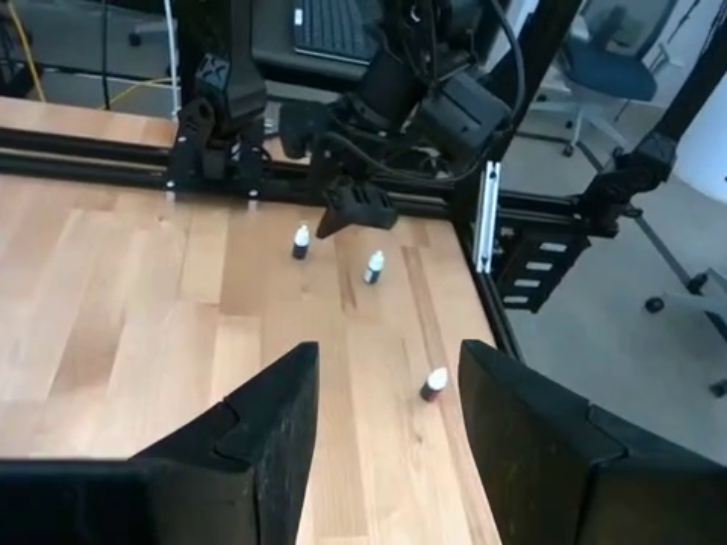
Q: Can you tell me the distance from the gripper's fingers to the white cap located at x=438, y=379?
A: around 41 cm
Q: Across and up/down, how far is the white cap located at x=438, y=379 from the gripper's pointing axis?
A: right 8 cm, down 21 cm
